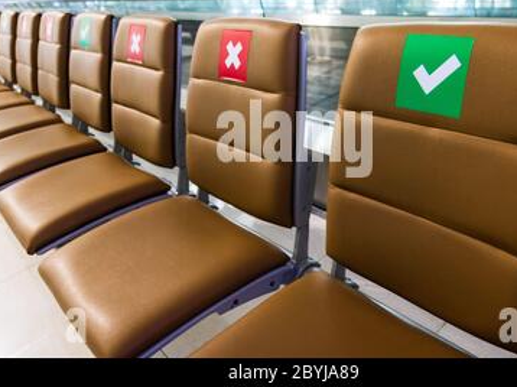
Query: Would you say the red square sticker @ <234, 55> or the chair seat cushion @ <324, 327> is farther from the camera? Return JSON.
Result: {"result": "red square sticker"}
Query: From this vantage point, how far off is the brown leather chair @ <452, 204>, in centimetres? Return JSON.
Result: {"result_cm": 84.9}
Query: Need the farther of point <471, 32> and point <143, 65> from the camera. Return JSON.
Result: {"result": "point <143, 65>"}
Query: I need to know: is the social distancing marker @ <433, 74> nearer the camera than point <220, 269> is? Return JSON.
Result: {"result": true}
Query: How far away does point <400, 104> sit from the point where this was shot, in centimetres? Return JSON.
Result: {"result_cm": 89.6}
